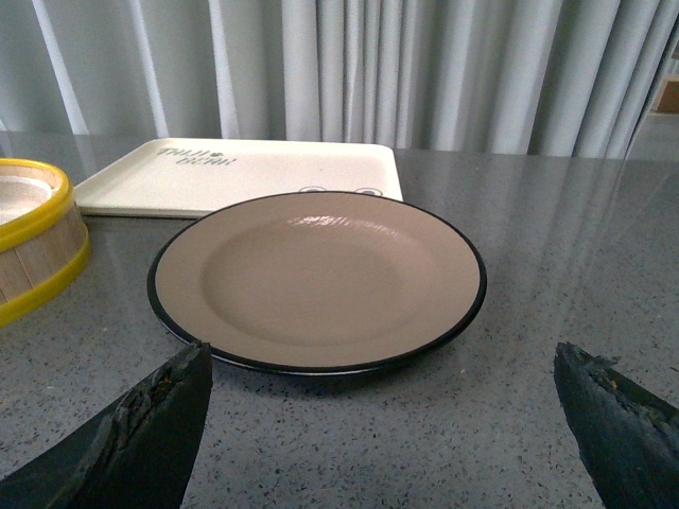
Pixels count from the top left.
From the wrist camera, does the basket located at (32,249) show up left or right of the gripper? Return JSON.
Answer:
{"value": "left"}
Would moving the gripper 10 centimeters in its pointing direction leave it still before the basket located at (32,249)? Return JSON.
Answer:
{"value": true}
